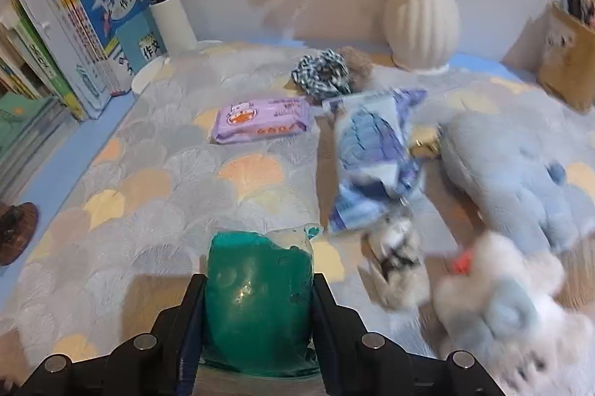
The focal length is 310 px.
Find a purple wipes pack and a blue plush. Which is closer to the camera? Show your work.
Purple wipes pack: pixel (263, 118), depth ≈ 26.0 cm
Blue plush: pixel (510, 170), depth ≈ 14.0 cm
Comparison: 14.0 < 26.0
Closer: blue plush
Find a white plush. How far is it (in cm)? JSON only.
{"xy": [504, 300], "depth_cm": 9.6}
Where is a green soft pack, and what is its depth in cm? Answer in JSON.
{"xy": [259, 294], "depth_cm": 9.1}
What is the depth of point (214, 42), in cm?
42.6
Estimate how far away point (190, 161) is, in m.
0.275
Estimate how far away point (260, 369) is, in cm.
8.8
